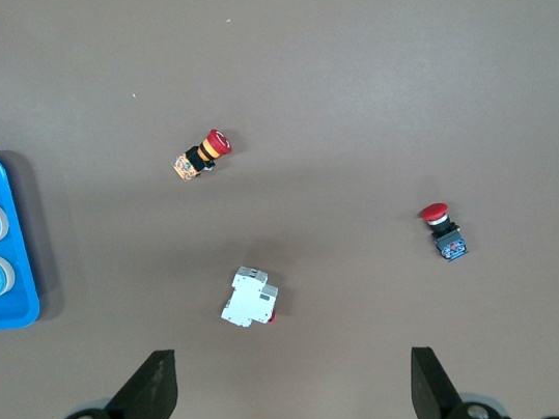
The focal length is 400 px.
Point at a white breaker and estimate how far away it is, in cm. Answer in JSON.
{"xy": [251, 304], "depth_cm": 57.8}
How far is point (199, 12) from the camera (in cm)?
53.4
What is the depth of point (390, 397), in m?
0.646
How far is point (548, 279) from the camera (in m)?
0.600
